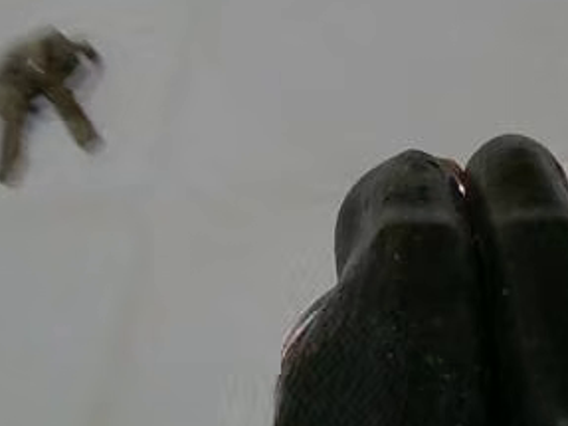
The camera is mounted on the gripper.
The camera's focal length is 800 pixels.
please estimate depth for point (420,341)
The camera is 0.06 m from point (420,341).

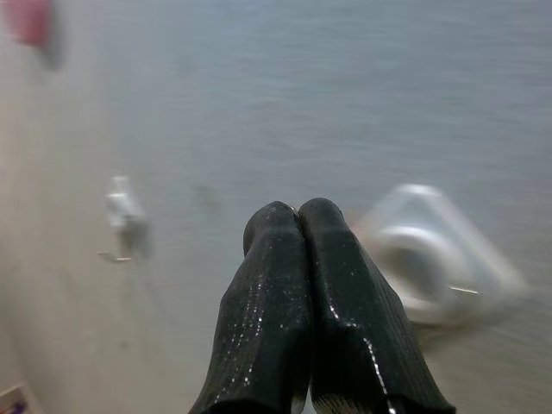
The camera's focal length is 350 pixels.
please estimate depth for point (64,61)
The camera is 0.28 m from point (64,61).

